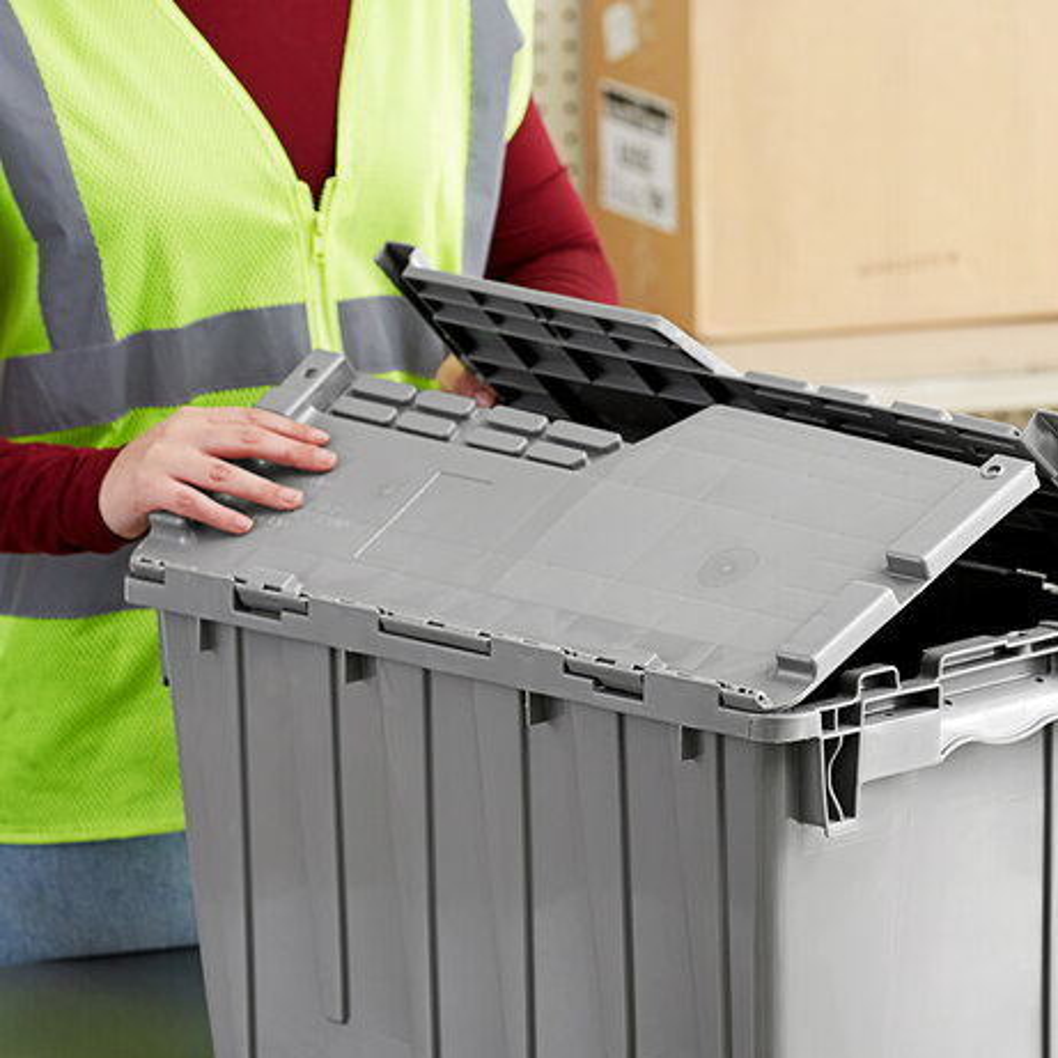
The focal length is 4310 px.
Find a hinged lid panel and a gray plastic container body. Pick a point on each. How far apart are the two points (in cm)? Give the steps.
Hinged lid panel: pixel (609, 533), depth ≈ 247.9 cm
Gray plastic container body: pixel (680, 808), depth ≈ 238.2 cm
Gap in the image plane ≈ 16.1 cm
Depth gap = 247.9 - 238.2 = 9.7 cm
Total distance = √(gap in the image plane² + depth gap²) = √(16.1² + 9.7²) = 18.8 cm
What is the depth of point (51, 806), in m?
3.040
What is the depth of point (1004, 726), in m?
2.426
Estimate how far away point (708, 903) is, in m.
2.382
